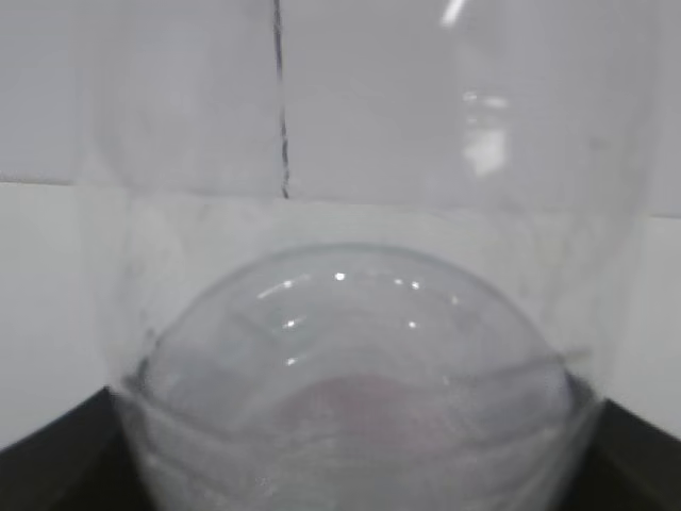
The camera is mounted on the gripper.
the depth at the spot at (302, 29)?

12.1 inches.

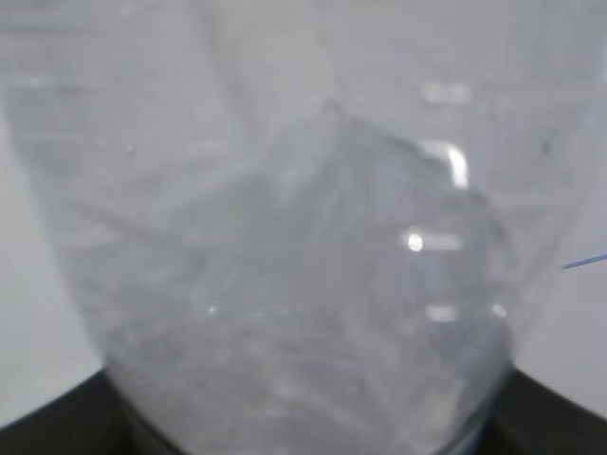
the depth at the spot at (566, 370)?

14.4 inches.

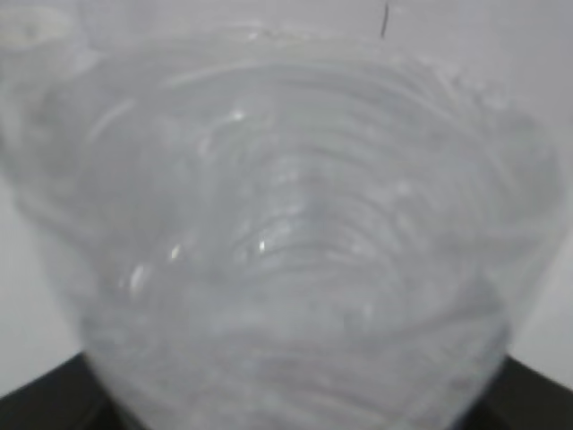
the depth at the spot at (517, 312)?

10.6 inches.

